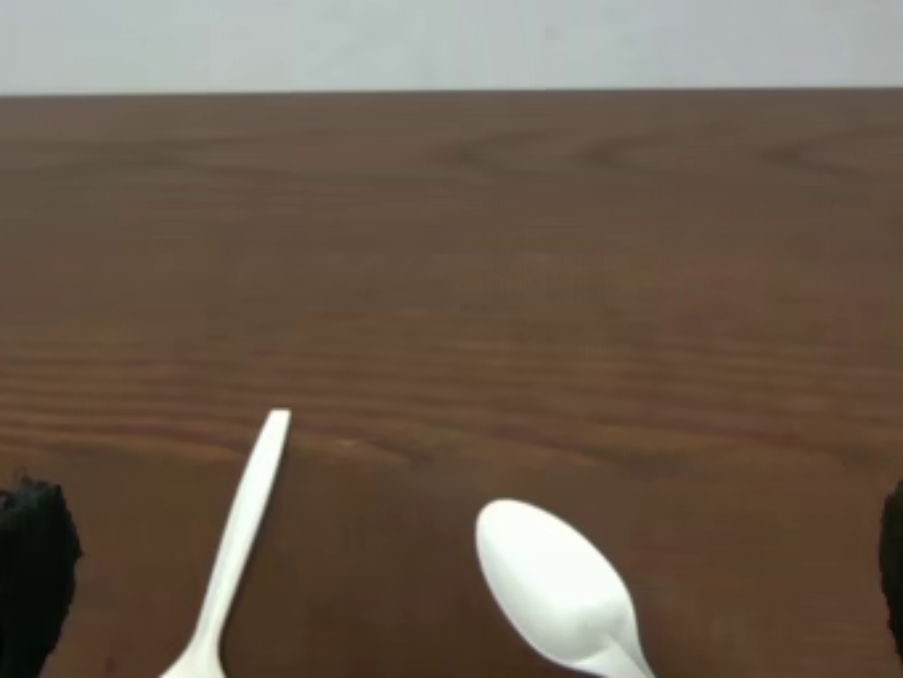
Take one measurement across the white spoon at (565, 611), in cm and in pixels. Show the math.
Physical span ≈ 3.5 cm
Endpoints: (528, 640), (615, 575)
Apparent span = √((615 − 528)² + (640 − 575)²) = 109 px
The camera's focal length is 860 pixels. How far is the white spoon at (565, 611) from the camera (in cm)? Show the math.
Distance = focal length × physical span ÷ apparent span = 860 × 3.5 ÷ 109 = 27.6 cm
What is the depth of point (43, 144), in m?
0.577
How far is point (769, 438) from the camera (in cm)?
33.2
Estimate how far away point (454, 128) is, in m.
0.575
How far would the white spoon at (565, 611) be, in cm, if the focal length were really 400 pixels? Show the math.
Distance = focal length × physical span ÷ apparent span = 400 × 3.5 ÷ 109 = 12.8 cm
